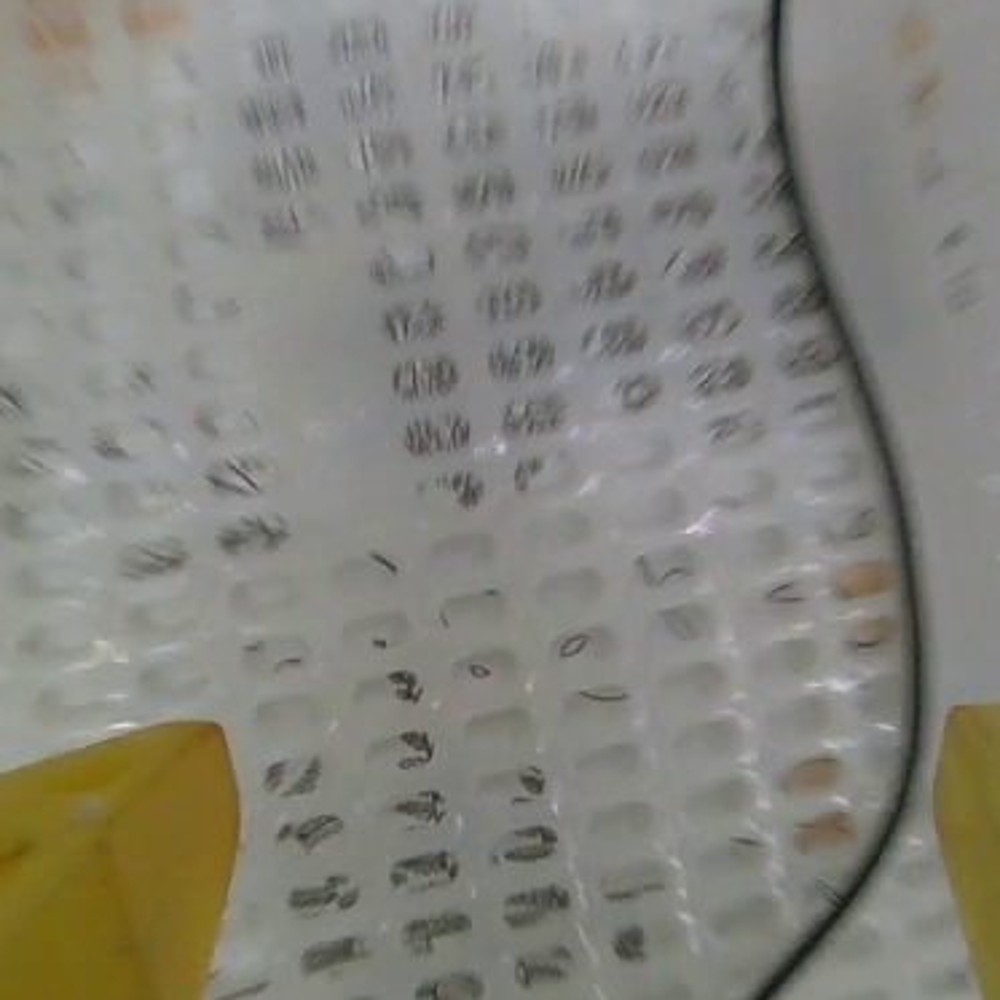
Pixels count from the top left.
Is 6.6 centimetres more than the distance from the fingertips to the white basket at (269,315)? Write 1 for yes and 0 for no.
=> 0
